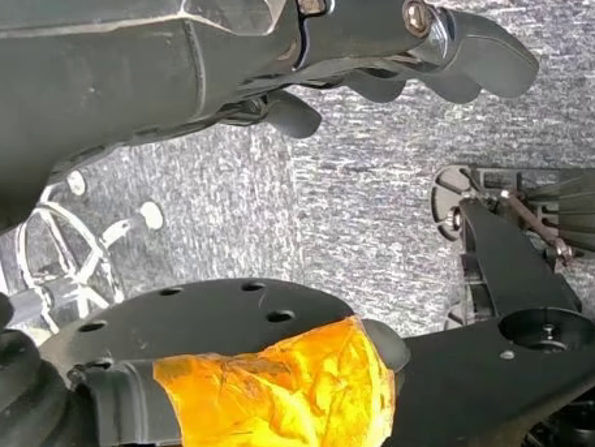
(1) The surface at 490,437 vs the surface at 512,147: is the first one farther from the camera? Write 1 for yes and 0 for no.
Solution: 0
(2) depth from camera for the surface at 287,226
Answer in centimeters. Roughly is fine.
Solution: 84 centimeters
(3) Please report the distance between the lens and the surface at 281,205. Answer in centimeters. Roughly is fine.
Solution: 83 centimeters
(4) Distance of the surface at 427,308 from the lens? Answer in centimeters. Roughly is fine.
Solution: 73 centimeters
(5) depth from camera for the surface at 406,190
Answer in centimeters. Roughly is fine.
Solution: 69 centimeters
